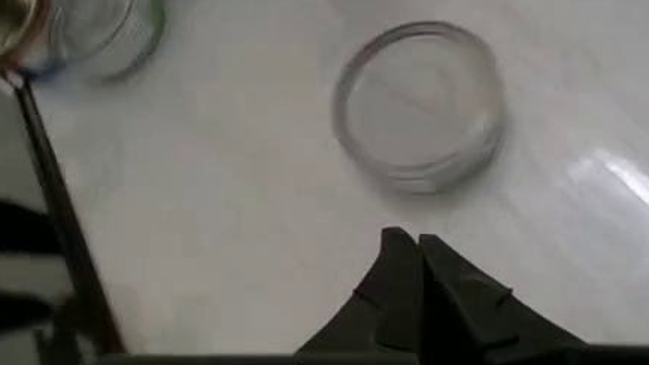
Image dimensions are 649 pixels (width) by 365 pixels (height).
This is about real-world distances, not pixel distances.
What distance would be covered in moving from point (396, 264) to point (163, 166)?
0.941 feet

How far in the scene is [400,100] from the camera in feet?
0.91

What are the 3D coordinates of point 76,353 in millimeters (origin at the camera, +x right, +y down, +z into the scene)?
(-150, 105, 310)

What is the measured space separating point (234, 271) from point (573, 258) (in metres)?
0.19

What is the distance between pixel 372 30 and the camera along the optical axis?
0.30m

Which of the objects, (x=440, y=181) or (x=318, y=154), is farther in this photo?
(x=318, y=154)

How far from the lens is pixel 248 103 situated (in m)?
0.33

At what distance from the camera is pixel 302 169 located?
29.3 centimetres

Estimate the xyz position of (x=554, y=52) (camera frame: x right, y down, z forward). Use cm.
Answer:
(12.2, -6.9, 24.4)

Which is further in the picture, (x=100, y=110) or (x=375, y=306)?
(x=100, y=110)

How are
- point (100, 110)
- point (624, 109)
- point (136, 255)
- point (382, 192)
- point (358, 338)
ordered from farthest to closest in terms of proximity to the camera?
1. point (100, 110)
2. point (136, 255)
3. point (382, 192)
4. point (624, 109)
5. point (358, 338)

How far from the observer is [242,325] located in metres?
0.28

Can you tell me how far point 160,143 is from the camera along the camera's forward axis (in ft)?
1.16

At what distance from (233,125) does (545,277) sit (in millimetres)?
213

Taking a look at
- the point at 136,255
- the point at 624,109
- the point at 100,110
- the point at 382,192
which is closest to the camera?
the point at 624,109

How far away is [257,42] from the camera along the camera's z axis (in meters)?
0.34

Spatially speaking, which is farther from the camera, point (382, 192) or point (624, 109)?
point (382, 192)

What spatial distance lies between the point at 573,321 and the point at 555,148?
3.26 inches

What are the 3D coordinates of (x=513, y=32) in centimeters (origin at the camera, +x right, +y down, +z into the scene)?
(10.6, -8.4, 25.7)

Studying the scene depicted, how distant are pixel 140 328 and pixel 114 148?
0.450 feet

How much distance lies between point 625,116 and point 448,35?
10.4 centimetres

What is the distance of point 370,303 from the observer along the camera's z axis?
0.235 ft

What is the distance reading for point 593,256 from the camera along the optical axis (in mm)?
210
